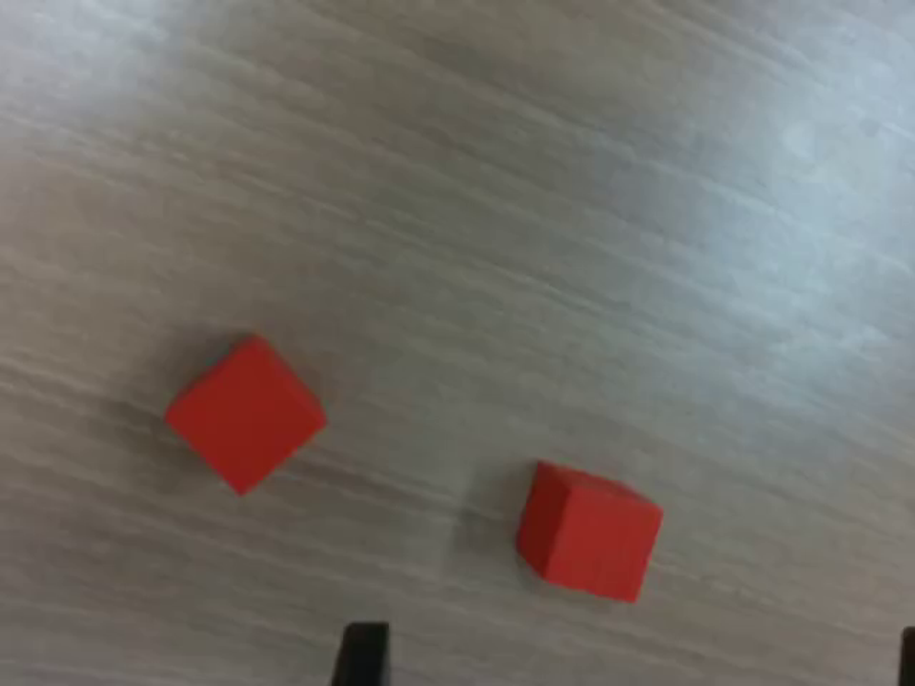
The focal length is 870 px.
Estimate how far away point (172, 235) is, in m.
0.210
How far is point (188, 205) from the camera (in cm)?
21.0
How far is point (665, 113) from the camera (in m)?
0.232
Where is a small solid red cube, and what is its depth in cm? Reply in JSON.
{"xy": [246, 415], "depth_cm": 19.1}
